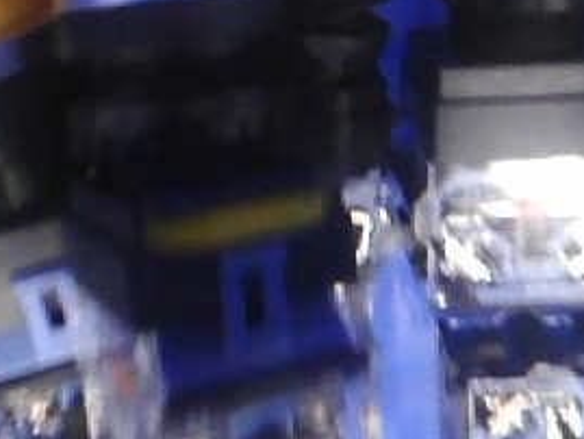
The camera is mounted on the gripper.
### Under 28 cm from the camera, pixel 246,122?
Yes

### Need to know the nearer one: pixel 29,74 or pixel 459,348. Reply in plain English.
Pixel 29,74, by the look of it.

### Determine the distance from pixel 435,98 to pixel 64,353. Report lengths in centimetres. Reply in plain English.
Around 6.1 cm, point to point.

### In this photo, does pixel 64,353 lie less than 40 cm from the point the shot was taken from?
Yes

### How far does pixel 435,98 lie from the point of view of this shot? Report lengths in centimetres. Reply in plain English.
It's about 14.8 cm away.

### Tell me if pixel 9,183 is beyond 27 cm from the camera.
No

